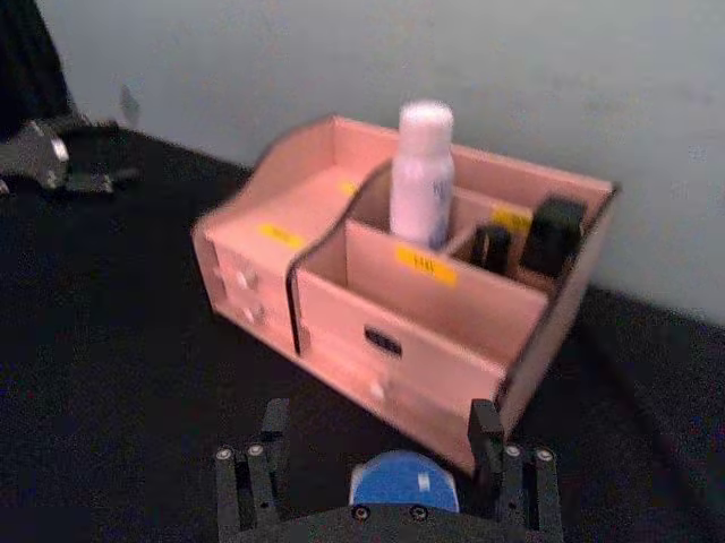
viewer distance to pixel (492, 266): 30.7 cm.
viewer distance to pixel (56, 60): 86.4 cm.
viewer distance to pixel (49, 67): 85.9 cm.
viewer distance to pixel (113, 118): 86.5 cm.
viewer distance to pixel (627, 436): 30.5 cm.
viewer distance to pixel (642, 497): 27.2 cm.
